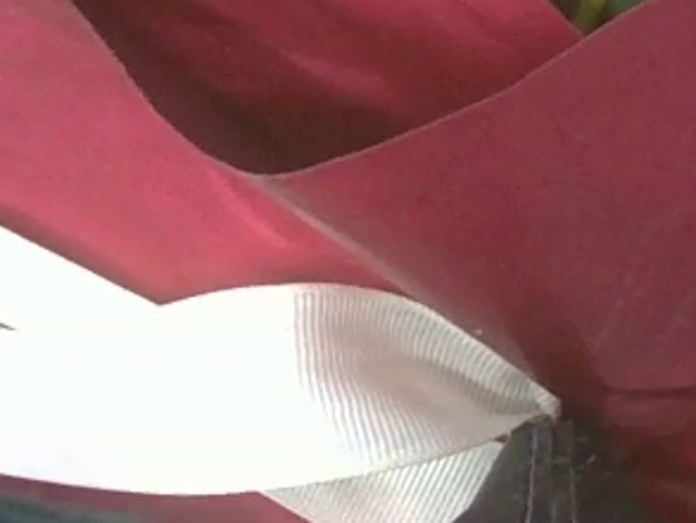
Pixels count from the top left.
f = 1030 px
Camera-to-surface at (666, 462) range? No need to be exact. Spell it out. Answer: fourteen centimetres
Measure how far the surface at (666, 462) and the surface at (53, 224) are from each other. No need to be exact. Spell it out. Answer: ten centimetres
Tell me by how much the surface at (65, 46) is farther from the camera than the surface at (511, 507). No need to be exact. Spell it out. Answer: six centimetres
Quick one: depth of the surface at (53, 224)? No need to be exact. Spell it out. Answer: seventeen centimetres
